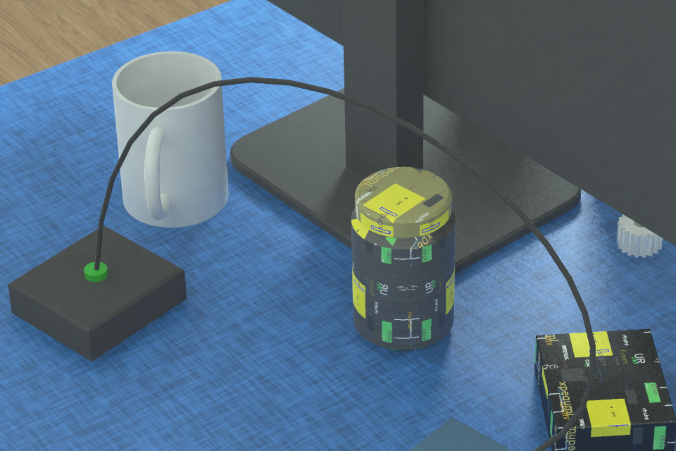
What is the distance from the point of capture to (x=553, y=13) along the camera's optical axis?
138.6 cm

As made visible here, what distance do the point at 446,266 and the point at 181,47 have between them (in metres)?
0.424

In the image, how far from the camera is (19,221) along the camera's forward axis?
1.565 metres

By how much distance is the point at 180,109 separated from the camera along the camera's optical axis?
1.500 meters

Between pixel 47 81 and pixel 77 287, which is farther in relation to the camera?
pixel 47 81

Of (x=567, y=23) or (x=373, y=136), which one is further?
(x=373, y=136)

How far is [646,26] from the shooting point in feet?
4.342

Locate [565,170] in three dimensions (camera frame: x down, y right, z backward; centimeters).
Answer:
(-3.6, 14.8, -144.0)

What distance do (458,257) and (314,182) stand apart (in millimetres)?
135

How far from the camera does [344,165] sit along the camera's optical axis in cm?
159.6

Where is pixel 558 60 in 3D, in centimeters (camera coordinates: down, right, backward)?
(-10.4, 13.9, -140.0)

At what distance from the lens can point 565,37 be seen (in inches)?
54.56

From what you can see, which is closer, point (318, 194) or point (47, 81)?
point (318, 194)

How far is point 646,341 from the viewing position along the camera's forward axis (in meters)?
1.397

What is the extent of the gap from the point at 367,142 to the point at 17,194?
0.837 feet

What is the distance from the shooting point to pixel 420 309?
141.5 cm

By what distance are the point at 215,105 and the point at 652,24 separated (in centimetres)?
34.0
